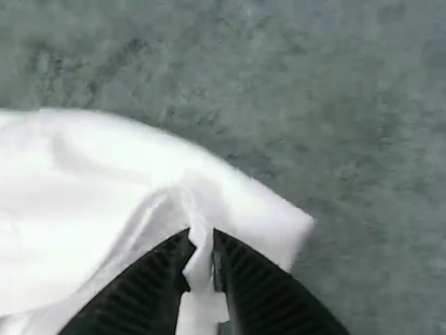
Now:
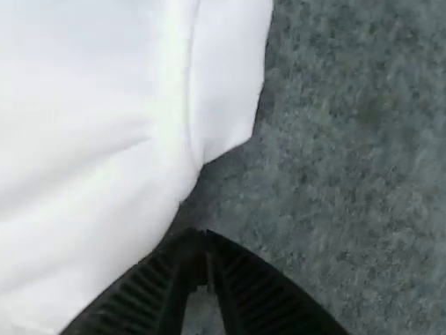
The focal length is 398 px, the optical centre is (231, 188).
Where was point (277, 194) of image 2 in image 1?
[367, 252]
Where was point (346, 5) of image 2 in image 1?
[390, 114]
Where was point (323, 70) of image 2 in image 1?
[383, 159]
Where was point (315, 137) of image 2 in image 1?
[386, 206]
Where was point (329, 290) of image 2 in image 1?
[420, 327]
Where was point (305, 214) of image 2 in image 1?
[391, 266]
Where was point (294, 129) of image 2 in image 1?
[371, 202]
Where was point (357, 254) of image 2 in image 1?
[436, 294]
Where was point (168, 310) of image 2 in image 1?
on the gripper
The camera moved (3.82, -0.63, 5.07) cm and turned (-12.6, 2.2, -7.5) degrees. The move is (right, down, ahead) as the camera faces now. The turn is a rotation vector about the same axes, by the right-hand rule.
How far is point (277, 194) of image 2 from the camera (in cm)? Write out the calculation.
Match in image 1: (367, 252)
Lens distortion: small
Without the rotation = (367, 252) rotated by (12.6, -2.2, 7.5) degrees = (345, 180)
Parallax in x = 345 - 277 = 68 px
Pixels from centre = 345 - 231 = 114 px
Depth = (focal length · move right - pixels from centre · move ahead) / parallax = (398 · 3.82 - 114 · 5.07) / 68 = (1520.36 - 577.98) / 68 = 942.38 / 68 = 13.9 cm
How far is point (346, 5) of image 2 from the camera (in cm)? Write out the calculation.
Match in image 1: (390, 114)
Lens distortion: small
Without the rotation = (390, 114) rotated by (12.6, -2.2, 7.5) degrees = (396, 42)
Parallax in x = 396 - 346 = 50 px
Pixels from centre = 396 - 231 = 165 px
Depth = (focal length · move right - pixels from centre · move ahead) / parallax = (398 · 3.82 - 165 · 5.07) / 50 = (1520.36 - 836.55) / 50 = 683.81 / 50 = 13.7 cm
